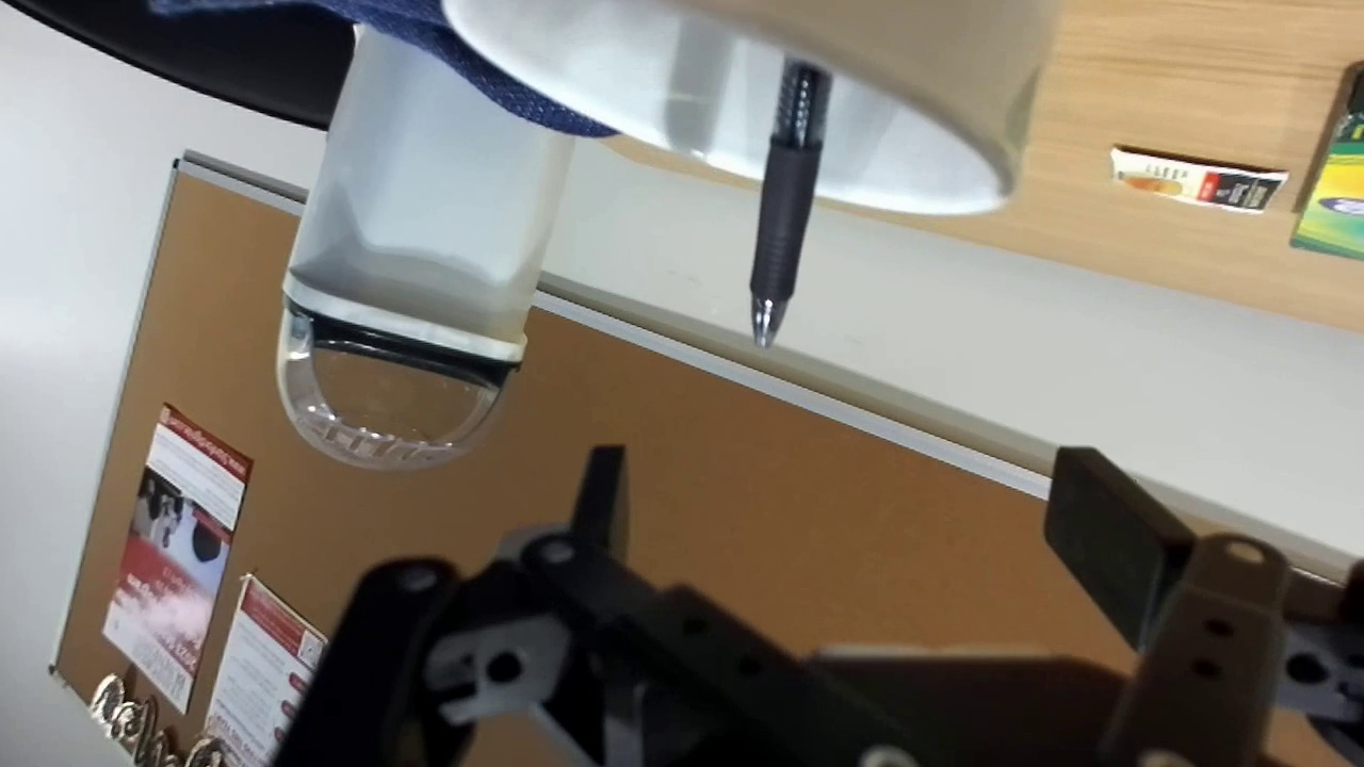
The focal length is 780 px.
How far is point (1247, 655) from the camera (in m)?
0.087
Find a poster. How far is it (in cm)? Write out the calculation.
Position in the image: (176, 555)
Opposite edges: (143, 672), (207, 433)
Size in the image = sqrt((207 - 143)^2 + (672 - 433)^2) = 247 px
Actual size: about 42.0 cm
Depth = focal length * actual size / size in the image = 780 * 42.0 / 247 = 132.6 cm
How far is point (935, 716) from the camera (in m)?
0.084
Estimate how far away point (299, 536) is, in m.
1.130
